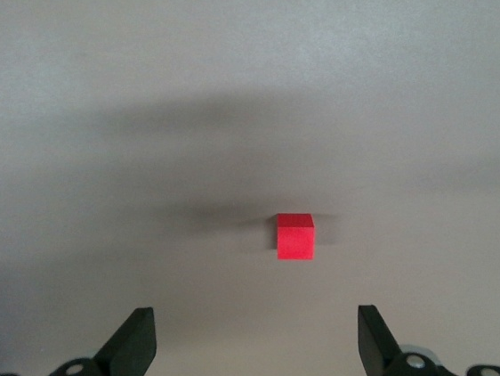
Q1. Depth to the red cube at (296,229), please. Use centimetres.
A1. 33.0

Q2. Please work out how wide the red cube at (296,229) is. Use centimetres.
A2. 3.5

